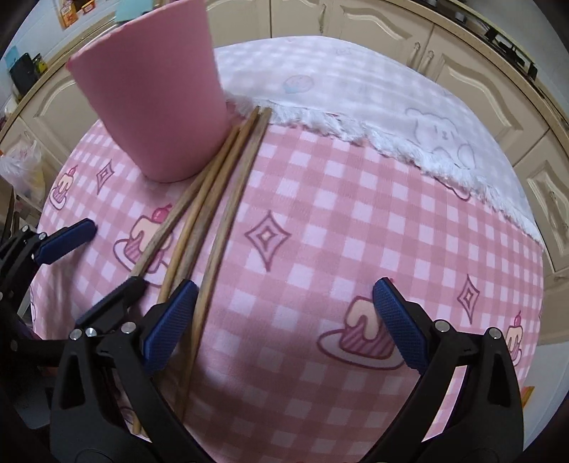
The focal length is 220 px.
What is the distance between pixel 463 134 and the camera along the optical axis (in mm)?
162

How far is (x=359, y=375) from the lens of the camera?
9.3 cm

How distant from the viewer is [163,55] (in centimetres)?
6.5

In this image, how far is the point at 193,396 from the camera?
0.086 meters

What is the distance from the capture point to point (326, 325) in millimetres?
105

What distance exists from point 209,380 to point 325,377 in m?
0.063

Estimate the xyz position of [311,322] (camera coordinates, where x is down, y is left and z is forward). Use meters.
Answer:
(0.054, -0.013, 0.106)

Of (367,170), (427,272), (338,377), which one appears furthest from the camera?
(367,170)

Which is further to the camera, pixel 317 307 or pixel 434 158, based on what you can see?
pixel 434 158

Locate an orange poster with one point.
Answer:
(67, 11)

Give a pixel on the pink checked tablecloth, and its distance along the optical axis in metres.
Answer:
(320,221), 0.128 metres

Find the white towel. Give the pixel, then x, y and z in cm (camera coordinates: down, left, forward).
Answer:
(390, 100), at (-11.5, -10.1, 17.3)

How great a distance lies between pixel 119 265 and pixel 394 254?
0.178m

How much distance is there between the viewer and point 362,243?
12.3 centimetres

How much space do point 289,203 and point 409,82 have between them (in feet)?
0.714

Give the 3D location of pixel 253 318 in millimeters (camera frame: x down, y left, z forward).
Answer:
(52, 17, 107)

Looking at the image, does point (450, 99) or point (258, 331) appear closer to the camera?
point (258, 331)

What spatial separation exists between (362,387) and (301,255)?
0.086 meters

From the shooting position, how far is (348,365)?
0.096 meters

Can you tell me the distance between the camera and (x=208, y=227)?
12.6 centimetres
